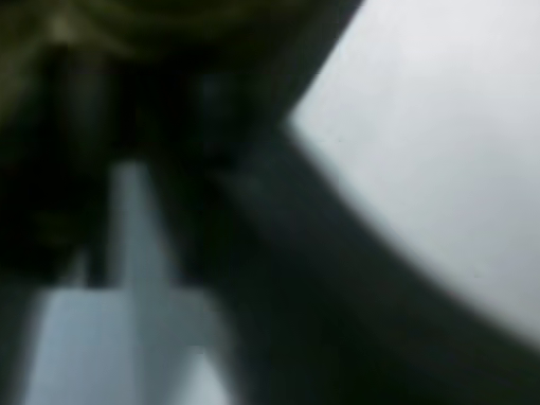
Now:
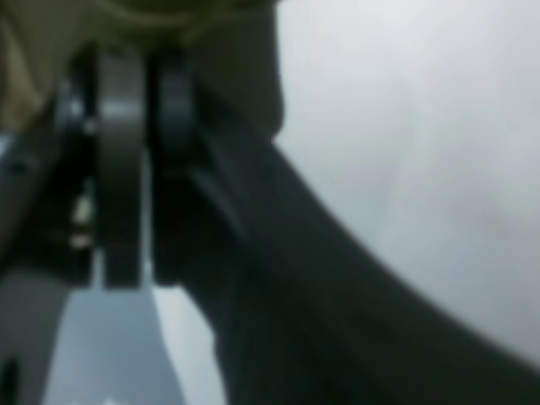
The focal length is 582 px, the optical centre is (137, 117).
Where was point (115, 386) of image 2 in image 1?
out of view
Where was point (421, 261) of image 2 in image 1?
out of view
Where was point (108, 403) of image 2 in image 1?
out of view
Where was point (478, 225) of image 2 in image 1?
out of view
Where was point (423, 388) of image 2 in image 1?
on the gripper
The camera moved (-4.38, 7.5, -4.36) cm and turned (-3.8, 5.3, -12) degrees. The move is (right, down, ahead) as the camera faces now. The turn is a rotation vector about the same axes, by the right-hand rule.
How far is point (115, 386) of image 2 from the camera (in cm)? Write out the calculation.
Same point in image 1: out of view, so can't triangulate
Estimated depth ~ 14.3 cm
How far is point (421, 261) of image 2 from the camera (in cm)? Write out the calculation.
Same point in image 1: out of view, so can't triangulate
Estimated depth ~ 13.8 cm
